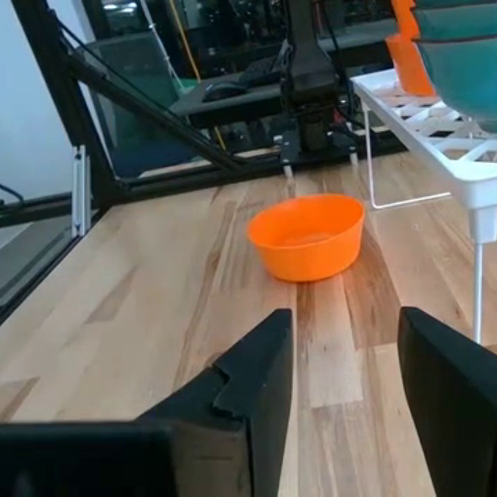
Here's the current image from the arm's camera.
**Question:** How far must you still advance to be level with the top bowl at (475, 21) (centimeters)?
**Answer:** The top bowl at (475, 21) is 12.7 centimeters ahead.

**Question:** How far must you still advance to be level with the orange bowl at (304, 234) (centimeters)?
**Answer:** The orange bowl at (304, 234) is 38.4 centimeters ahead.

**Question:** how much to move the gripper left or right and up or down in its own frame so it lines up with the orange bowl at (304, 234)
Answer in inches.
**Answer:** It's 0.5 inches left and 4.1 inches down.

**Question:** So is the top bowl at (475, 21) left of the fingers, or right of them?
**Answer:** Hmm, right.

